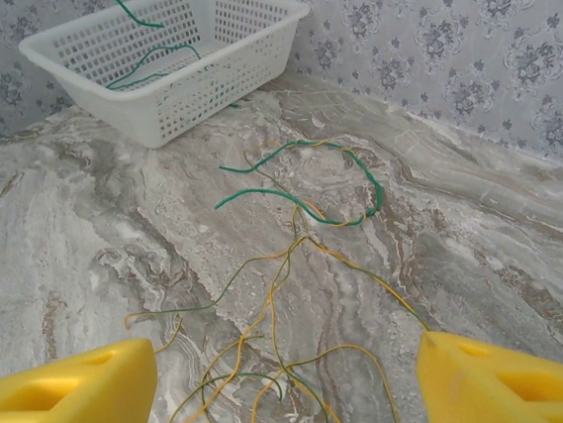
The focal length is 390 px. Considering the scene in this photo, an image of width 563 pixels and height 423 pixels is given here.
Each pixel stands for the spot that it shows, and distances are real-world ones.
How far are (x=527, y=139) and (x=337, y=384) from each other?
40.7 centimetres

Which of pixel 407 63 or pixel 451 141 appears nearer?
pixel 451 141

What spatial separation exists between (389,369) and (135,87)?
55.1 centimetres

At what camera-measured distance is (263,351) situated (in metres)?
0.316

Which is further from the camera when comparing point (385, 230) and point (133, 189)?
point (133, 189)

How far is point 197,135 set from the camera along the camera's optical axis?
530 mm

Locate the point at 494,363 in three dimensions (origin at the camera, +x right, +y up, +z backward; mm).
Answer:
(41, -29, -74)

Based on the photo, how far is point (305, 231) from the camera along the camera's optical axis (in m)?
0.404

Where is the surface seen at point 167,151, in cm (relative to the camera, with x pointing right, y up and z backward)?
(-15.0, 8.0, -50.9)

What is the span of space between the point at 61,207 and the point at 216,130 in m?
0.217

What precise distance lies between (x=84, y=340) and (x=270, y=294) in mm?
163

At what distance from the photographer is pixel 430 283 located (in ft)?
1.165

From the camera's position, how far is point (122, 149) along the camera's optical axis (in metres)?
0.516

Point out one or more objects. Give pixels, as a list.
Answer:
- tangled cables [300, 240]

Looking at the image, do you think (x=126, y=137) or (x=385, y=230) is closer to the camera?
(x=385, y=230)

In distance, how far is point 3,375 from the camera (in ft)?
1.010

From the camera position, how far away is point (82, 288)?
36.3cm

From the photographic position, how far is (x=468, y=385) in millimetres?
71
